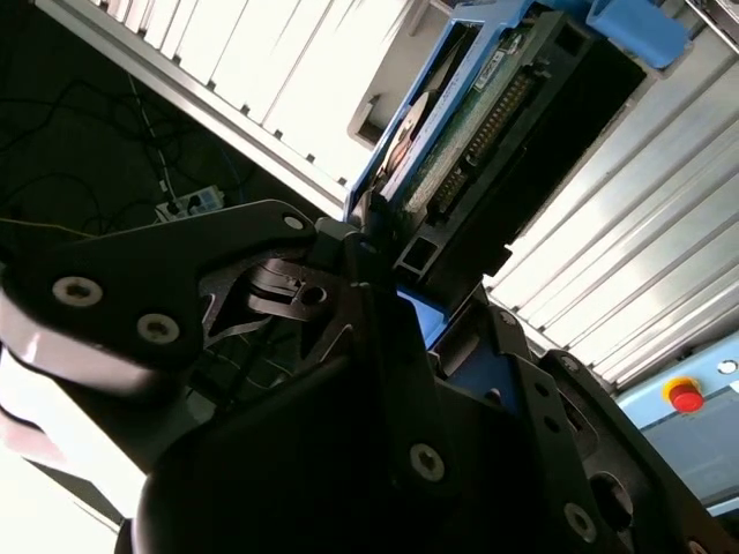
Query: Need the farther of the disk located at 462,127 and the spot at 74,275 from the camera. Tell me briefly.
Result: My answer is the disk located at 462,127.
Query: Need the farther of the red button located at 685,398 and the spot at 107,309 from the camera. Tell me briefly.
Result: My answer is the red button located at 685,398.
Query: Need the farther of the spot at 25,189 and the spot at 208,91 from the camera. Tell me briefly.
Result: My answer is the spot at 25,189.
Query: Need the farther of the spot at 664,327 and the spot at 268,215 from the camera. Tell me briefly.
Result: My answer is the spot at 664,327.
